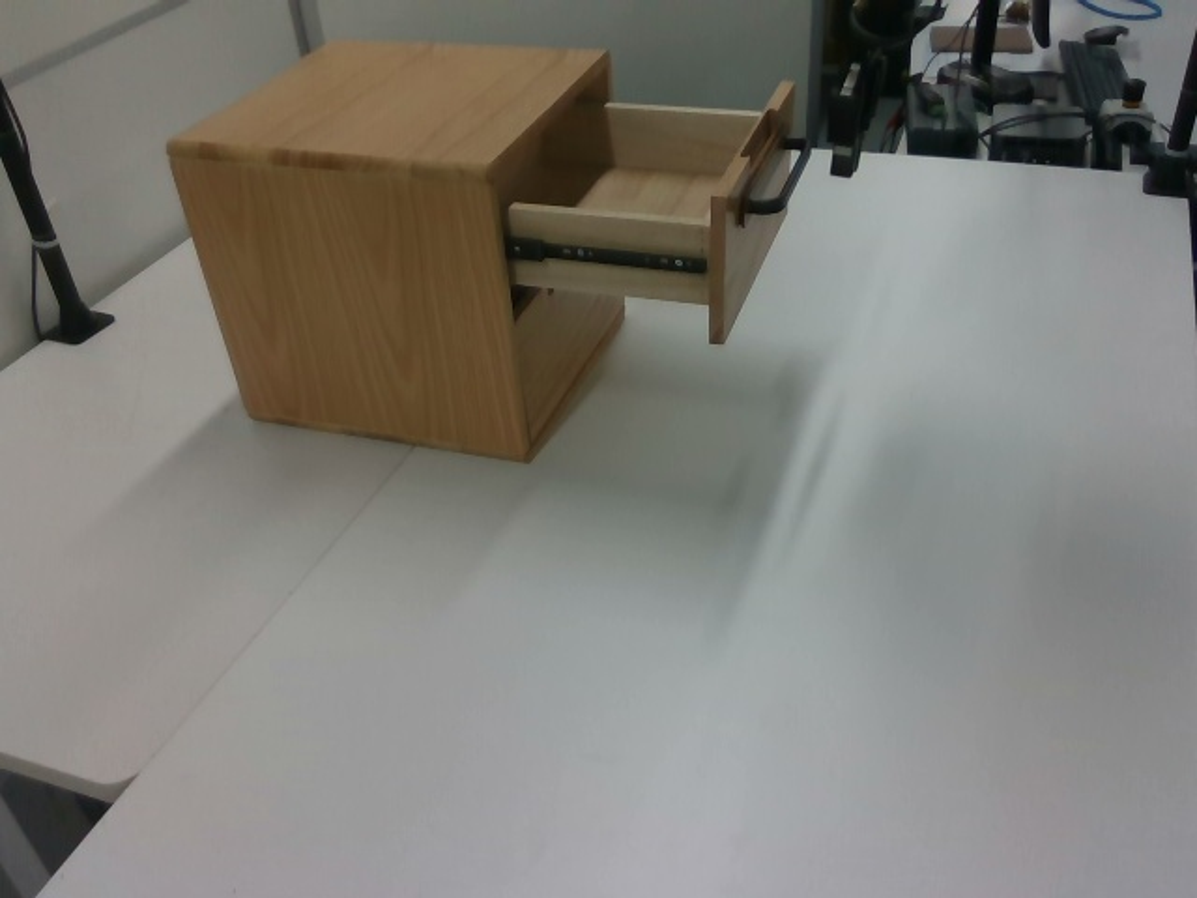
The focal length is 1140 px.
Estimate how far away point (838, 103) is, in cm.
101.5
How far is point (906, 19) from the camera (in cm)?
99.8
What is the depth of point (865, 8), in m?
0.98
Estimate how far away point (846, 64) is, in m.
1.01
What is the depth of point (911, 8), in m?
1.00
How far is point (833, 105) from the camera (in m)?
1.02
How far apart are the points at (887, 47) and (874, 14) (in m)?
0.03
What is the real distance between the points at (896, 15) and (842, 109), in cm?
8.8
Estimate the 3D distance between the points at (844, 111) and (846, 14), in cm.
8.2
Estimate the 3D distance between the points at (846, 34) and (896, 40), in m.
0.04
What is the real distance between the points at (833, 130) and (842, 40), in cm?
7.8
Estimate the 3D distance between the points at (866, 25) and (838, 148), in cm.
11.9
